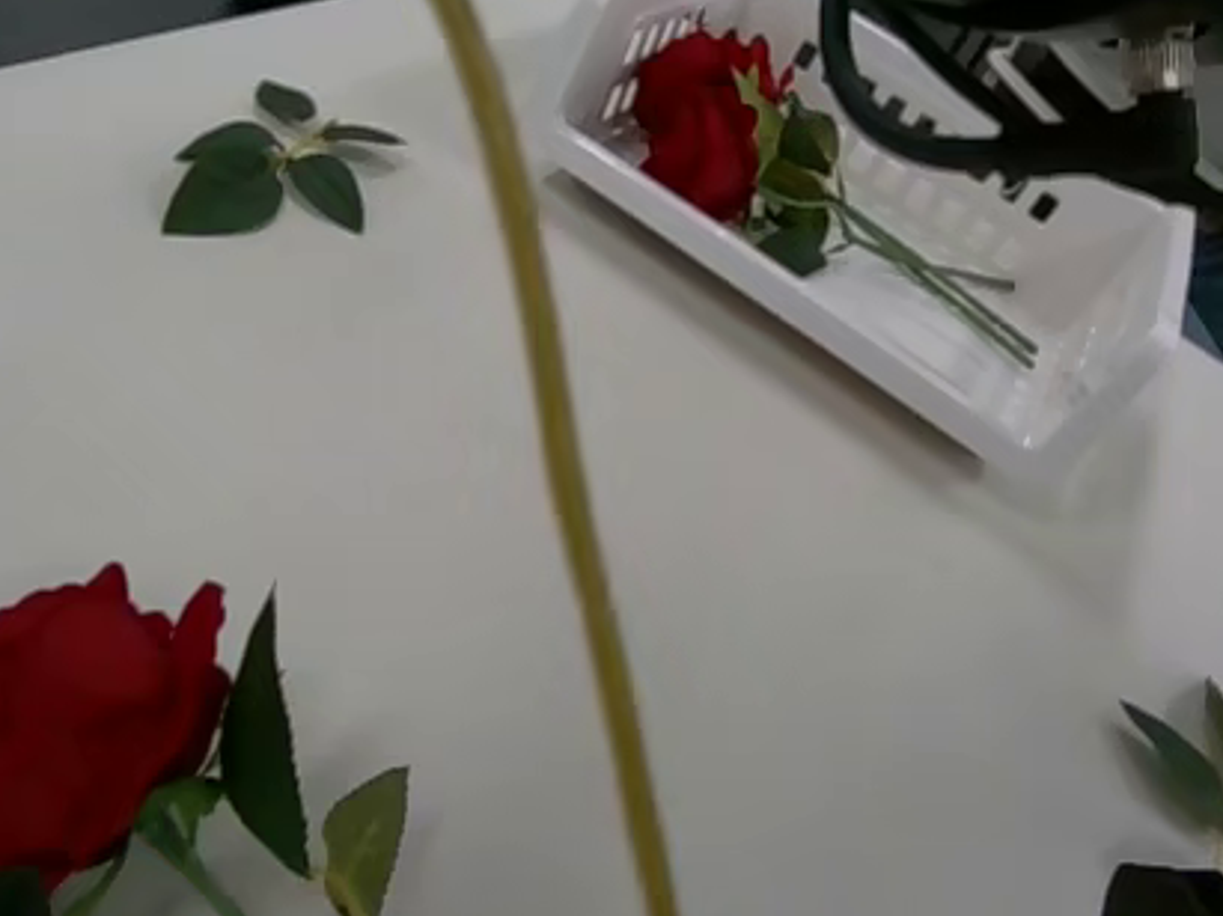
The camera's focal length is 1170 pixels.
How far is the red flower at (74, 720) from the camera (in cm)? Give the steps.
True size ≈ 6.2 cm
Opposite edges: (12, 608), (131, 824)
Size in the image = √((131 − 12)² + (824 − 608)²) = 247 px
Distance from the camera = focal length × true size / size in the image = 1170 × 6.2 / 247 = 29.4 cm
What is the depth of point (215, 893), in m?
0.31
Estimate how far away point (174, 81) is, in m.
0.62
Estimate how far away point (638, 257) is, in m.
0.67
